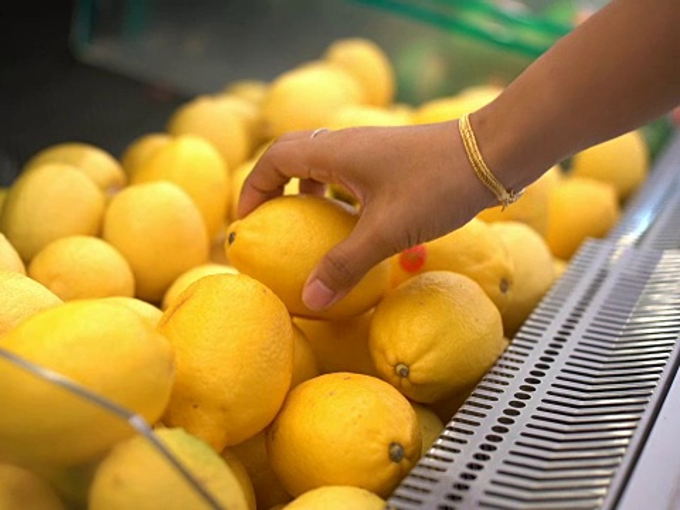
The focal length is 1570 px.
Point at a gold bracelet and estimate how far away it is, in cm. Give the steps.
Pixel: (483, 167)
Endpoints: (459, 118), (509, 204)
Apparent size = sqrt((509 - 459)^2 + (204 - 118)^2) = 99 px
True size ≈ 5.1 cm
Depth = focal length * true size / apparent size = 1570 * 5.1 / 99 = 80.9 cm
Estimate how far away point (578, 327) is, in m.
0.919
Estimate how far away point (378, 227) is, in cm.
81.5
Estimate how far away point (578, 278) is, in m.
1.011
